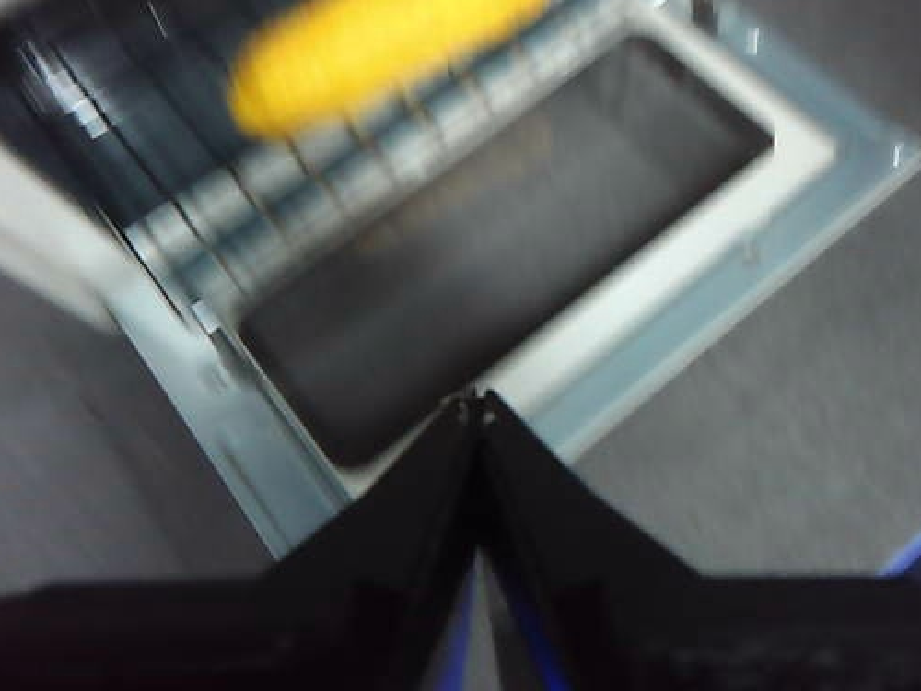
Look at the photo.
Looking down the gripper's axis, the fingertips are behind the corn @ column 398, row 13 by 20.3cm.
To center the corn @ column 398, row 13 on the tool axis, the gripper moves 2.9cm to the left and 4.5cm up.
